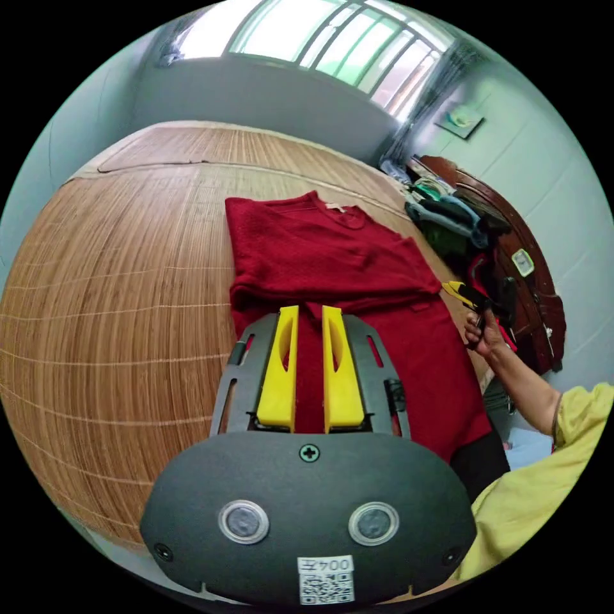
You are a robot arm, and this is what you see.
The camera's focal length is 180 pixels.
Depth of the spot at pixel (348, 364) from the viewer? Report lengths in millimeters. Return JSON. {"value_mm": 83}
What is the direct line distance between the spot at pixel (309, 193) and the spot at pixel (346, 376)? Report lengths in millimeters. Return JSON. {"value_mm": 452}
97 mm: is the spot at pixel (346, 376) farther than that from the camera? Return JSON. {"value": false}
How much distance separates the camera from the spot at pixel (309, 193)? Report lengths in millimeters. Return JSON. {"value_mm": 392}
how far is the spot at pixel (373, 249) from the spot at pixel (305, 266) in real life
Report lengths in millimeters. Return JSON. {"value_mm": 194}
